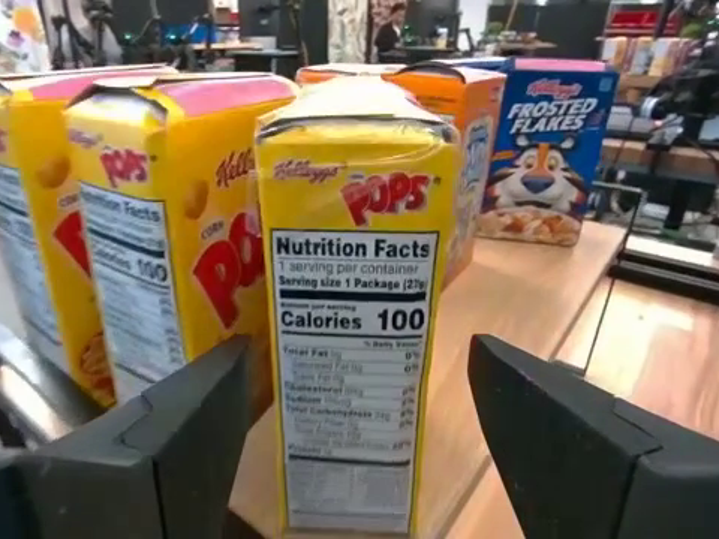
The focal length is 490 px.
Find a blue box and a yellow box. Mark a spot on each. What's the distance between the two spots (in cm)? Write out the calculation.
Blue box: at (557, 90), depth ≈ 31.7 cm
Yellow box: at (355, 150), depth ≈ 9.9 cm
Gap across the image ≈ 17.6 cm
Depth gap = 31.7 - 9.9 = 21.8 cm
Distance = √(gap across the image² + depth gap²) = √(17.6² + 21.8²) = 28.0 cm
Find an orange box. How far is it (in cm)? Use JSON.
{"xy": [459, 92], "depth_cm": 23.0}
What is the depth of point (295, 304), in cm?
11.3
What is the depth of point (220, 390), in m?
0.081
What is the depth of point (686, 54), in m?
1.660
